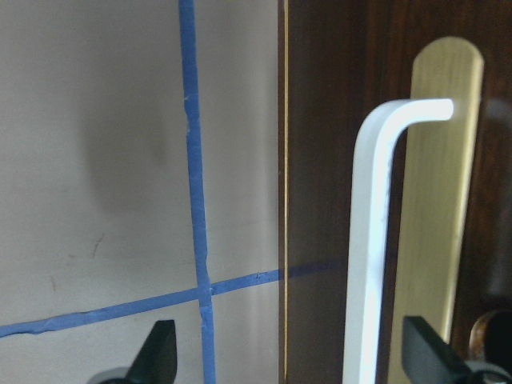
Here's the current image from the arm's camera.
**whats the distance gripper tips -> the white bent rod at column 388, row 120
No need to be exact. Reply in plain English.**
The white bent rod at column 388, row 120 is located 10 cm from the end effector's fingertips.

